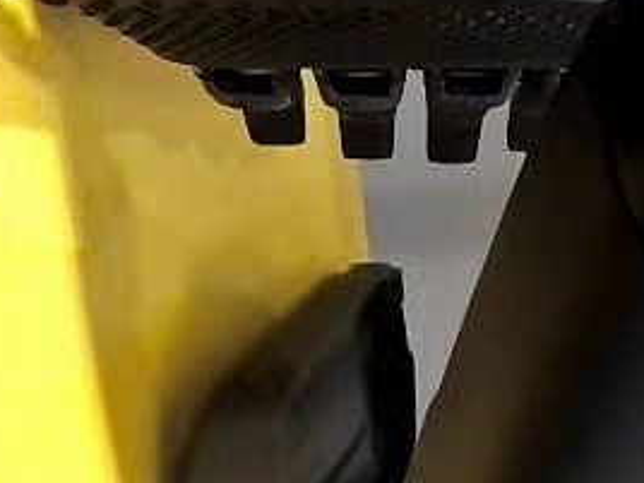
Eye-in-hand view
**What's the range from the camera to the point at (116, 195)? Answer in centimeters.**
23.2 cm or so.

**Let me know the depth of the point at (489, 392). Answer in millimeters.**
Around 72 mm.

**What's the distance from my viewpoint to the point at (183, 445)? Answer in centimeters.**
It's 25.3 cm away.

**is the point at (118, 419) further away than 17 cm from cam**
yes

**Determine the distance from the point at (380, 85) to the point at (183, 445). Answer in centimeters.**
Close to 17.2 cm.

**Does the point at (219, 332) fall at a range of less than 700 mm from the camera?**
yes

